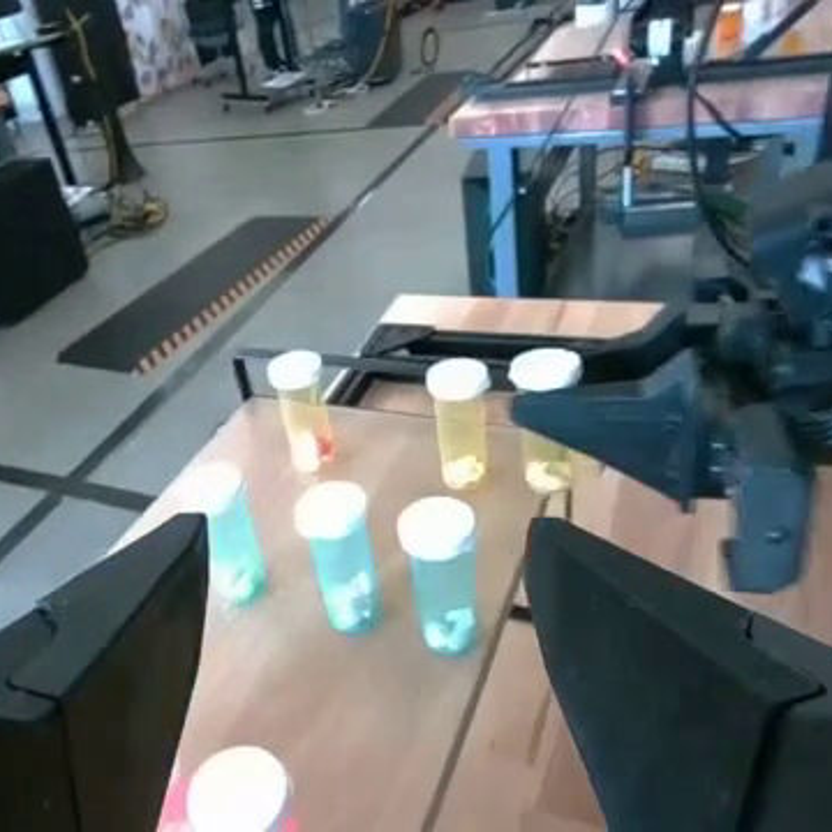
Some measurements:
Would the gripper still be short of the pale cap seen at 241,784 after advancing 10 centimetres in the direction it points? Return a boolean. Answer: False
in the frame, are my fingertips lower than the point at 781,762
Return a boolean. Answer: False.
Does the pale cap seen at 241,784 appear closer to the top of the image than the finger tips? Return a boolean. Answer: False.
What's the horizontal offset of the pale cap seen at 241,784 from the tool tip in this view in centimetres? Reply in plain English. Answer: The left/right displacement of the pale cap seen at 241,784 relative to the tool tip is 3.0 centimetres left.
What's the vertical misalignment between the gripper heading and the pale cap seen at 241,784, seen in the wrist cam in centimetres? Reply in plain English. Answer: Seen from the wrist camera, the pale cap seen at 241,784 sits off the gripper axis vertically, at 10.3 centimetres down.
